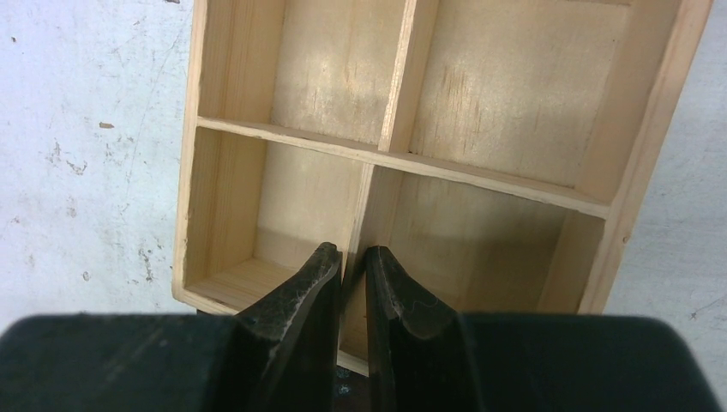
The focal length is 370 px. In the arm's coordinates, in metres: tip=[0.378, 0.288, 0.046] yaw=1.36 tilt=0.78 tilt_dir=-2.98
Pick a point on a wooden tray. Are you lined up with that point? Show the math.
Wooden tray: pixel (440, 129)
Where the gripper would land if lowered straight down: (380, 231)
Error right in the picture: about 0.027 m
Error up in the picture: about 0.049 m
Picture right, in the arm's axes = (cos(yaw), sin(yaw)) = (cos(1.36), sin(1.36)) = (0.209, 0.978)
Picture up, in the arm's axes = (-sin(yaw), cos(yaw)) = (-0.978, 0.209)
Move = error right * picture right + error up * picture up = 0.027 * (0.209, 0.978) + 0.049 * (-0.978, 0.209) = (-0.042, 0.037) m
Goal = tip + move = (0.378, 0.288) + (-0.042, 0.037) = (0.336, 0.325) m
Length of the move = sqrt((-0.042)^2 + 0.037^2) = 0.056 m
Lined up (within 0.02 m)? 0.056 >= 0.02, so no
